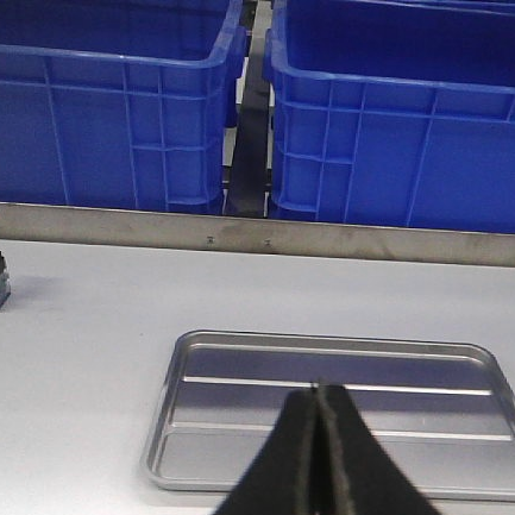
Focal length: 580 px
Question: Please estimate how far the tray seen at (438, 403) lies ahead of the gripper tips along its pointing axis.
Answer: About 25.1 centimetres.

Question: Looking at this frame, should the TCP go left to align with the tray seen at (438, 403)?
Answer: no

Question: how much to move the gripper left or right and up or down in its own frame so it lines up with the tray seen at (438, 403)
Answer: Right 8.6 centimetres, down 15.7 centimetres.

